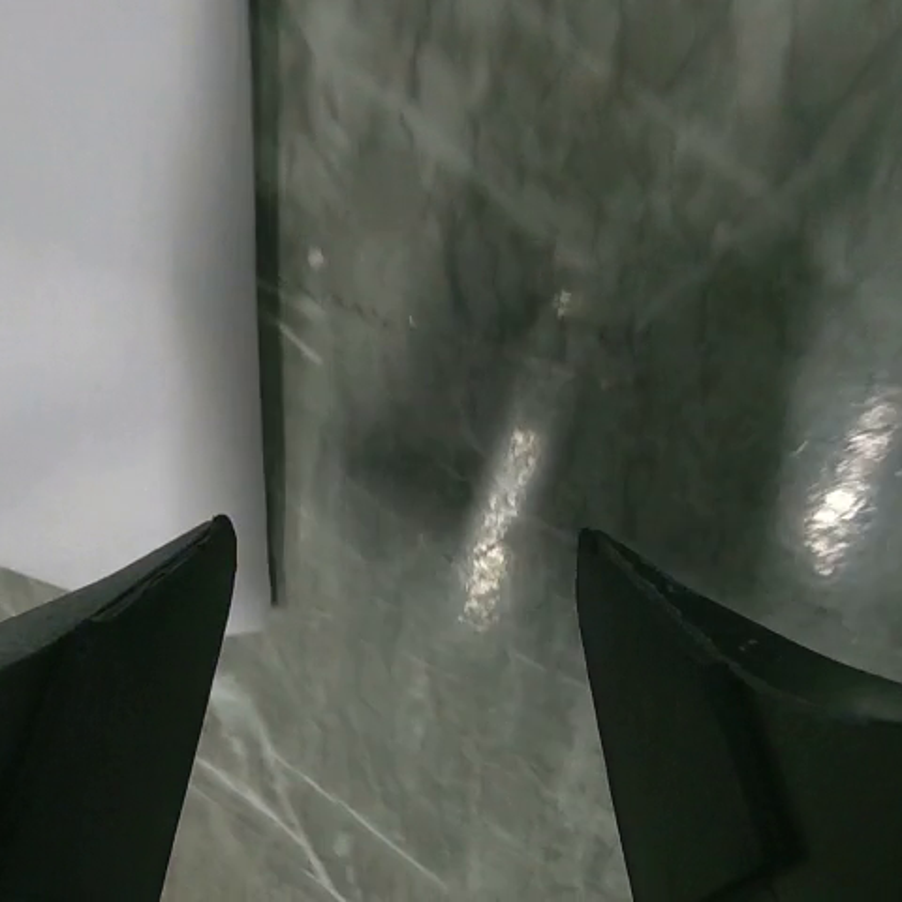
In which direction, left or right, would the white cloth seen at [49, 393] travel across the frame if it were brought toward the middle?
1: right 2: left

1

Suppose the white cloth seen at [49, 393] gets bumped leftward in the photo. Does that move it toward the centre?
1: no 2: yes

1

